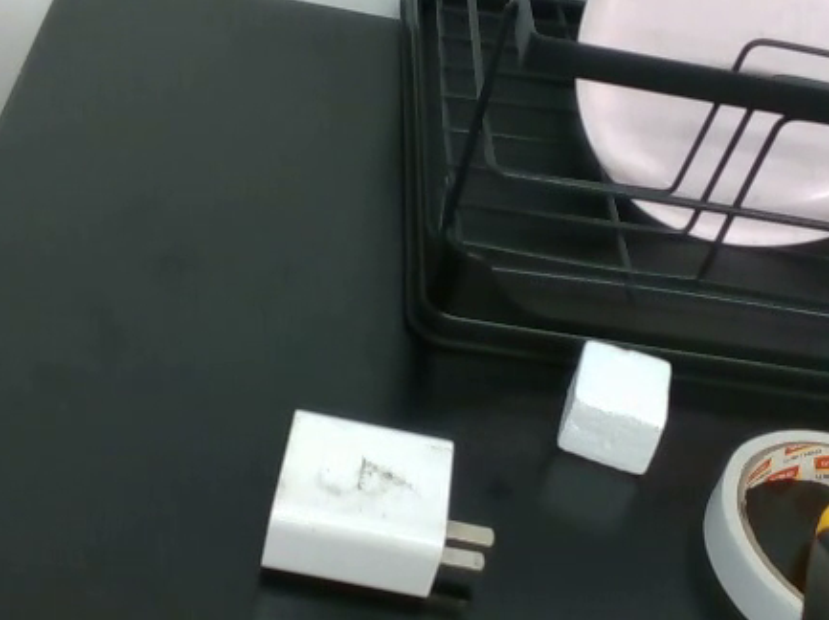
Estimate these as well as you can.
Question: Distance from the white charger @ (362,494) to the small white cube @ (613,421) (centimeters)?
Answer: 10.3 cm

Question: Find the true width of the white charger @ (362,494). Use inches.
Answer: 2.9 in

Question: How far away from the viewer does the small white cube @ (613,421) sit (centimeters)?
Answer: 41.4 cm

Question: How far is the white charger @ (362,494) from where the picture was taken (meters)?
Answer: 0.360 m

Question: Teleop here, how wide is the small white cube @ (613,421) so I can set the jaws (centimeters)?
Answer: 3.5 cm

